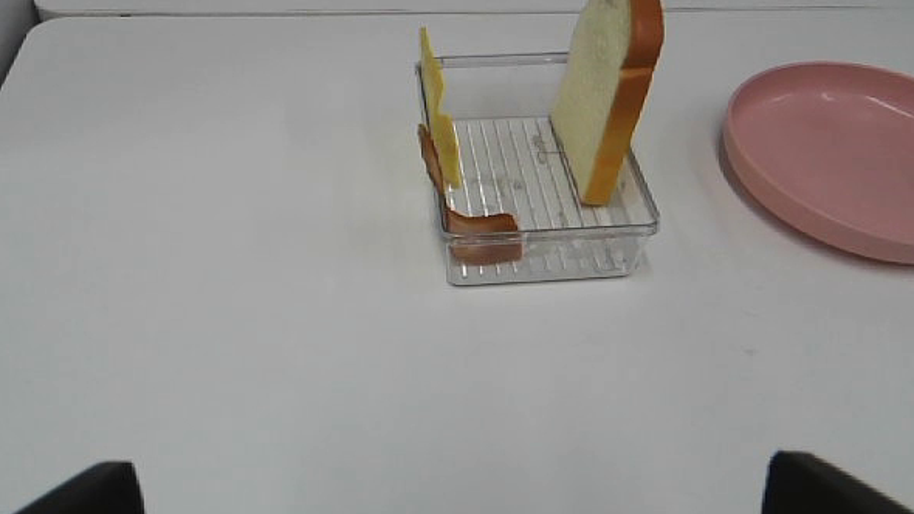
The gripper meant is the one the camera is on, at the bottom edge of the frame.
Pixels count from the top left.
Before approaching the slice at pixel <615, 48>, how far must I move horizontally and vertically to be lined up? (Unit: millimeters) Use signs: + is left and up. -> (-105, +55)
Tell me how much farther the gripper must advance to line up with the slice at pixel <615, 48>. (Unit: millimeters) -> 391
